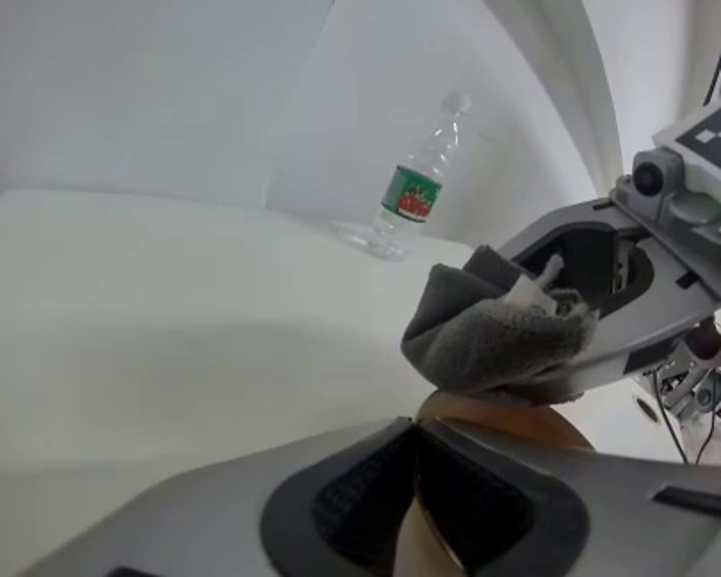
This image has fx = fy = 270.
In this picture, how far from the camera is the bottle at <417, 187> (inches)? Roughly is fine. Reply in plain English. Looks like 12 inches.
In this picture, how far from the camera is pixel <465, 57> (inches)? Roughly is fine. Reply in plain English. Looks like 19 inches.
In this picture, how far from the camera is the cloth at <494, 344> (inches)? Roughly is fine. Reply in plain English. Looks like 3 inches.
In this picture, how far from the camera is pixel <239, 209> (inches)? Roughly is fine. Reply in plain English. Looks like 12 inches.
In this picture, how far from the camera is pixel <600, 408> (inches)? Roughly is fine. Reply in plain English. Looks like 9 inches.
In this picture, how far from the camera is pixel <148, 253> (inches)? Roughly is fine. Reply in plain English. Looks like 8 inches.
